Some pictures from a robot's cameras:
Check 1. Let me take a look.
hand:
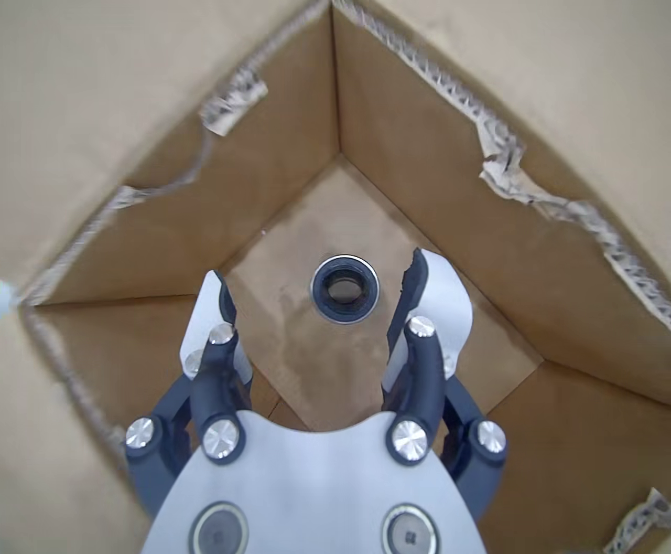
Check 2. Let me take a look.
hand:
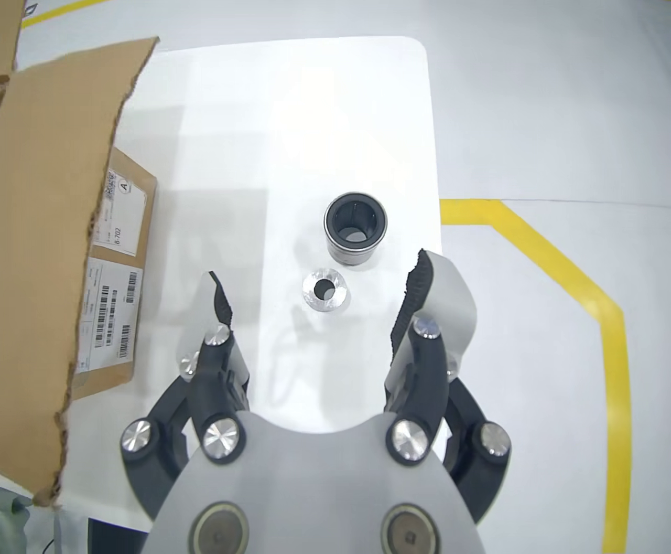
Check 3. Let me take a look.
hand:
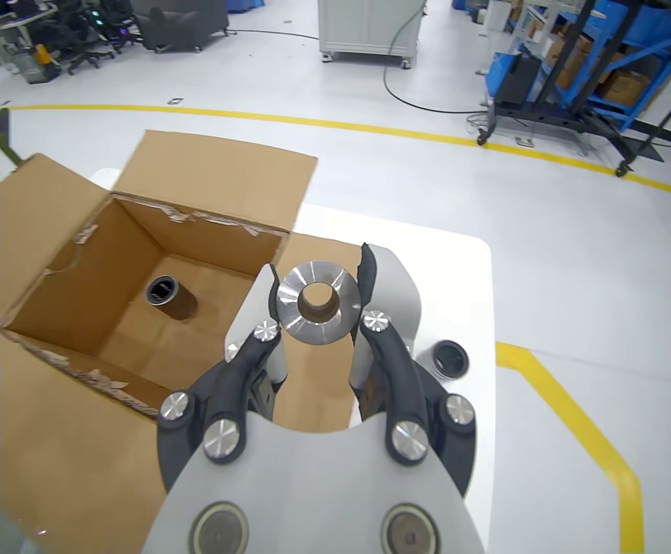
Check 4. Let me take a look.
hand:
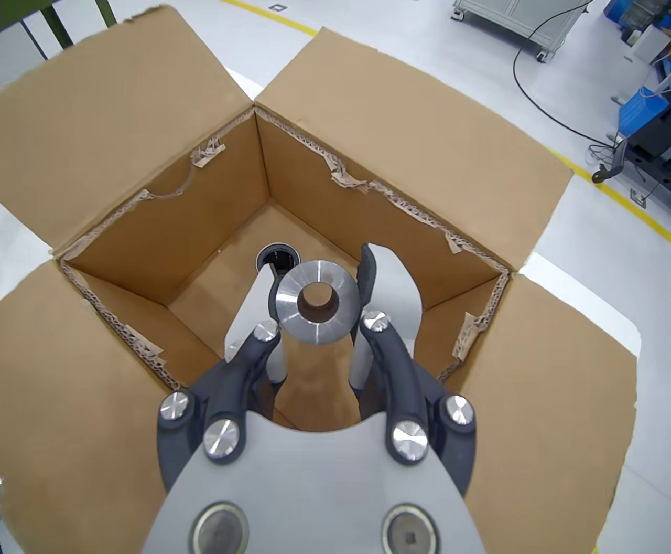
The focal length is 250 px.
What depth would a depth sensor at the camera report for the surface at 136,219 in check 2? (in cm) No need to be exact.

approximately 26 centimetres

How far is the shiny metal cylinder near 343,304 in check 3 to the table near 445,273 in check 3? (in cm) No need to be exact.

approximately 41 centimetres

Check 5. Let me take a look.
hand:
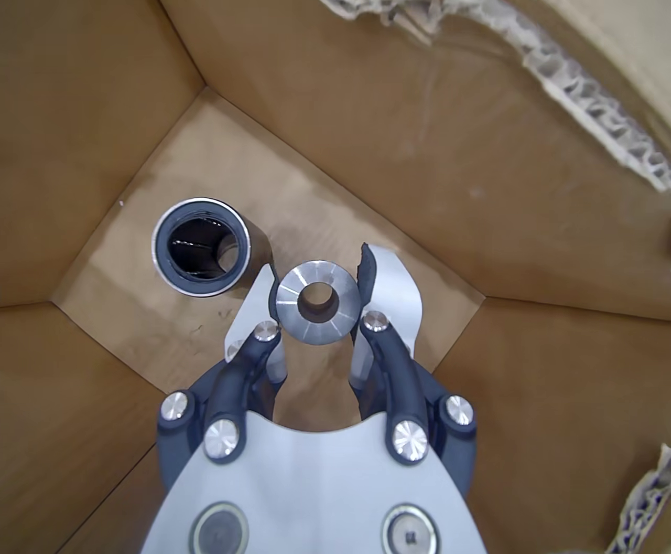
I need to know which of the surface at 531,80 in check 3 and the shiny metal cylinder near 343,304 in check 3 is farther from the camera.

the surface at 531,80 in check 3

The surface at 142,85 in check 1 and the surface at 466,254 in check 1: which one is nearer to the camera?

the surface at 142,85 in check 1

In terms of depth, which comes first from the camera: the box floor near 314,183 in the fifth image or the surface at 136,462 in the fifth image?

the surface at 136,462 in the fifth image

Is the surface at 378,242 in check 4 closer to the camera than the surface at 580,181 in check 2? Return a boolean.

true

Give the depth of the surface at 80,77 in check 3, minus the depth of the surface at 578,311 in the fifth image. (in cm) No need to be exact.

271 centimetres

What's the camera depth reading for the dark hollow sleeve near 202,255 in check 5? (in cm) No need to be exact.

approximately 16 centimetres

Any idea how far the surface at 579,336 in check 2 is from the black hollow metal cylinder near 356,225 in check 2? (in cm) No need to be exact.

approximately 100 centimetres

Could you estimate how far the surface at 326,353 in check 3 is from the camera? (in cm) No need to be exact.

approximately 23 centimetres

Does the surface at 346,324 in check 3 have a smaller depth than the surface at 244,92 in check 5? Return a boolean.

true

